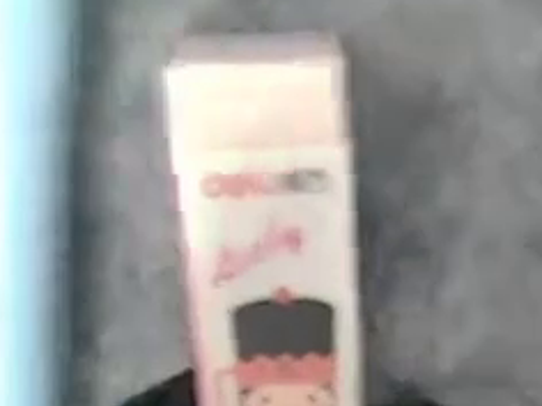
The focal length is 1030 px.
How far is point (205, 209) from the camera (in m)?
0.10
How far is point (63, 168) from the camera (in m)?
0.11
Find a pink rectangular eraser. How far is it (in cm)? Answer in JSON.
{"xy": [256, 104], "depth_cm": 9.4}
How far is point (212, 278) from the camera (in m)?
0.10
